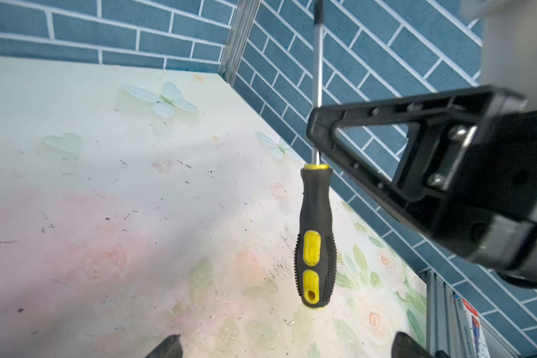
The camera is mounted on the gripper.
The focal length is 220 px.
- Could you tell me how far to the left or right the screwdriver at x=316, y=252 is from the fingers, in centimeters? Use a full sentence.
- Relative to the jaws, the side-to-side position of the screwdriver at x=316, y=252 is 1.8 cm to the right.
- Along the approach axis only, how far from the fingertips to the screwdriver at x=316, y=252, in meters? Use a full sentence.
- The approach-axis offset between the TCP and the screwdriver at x=316, y=252 is 0.039 m.
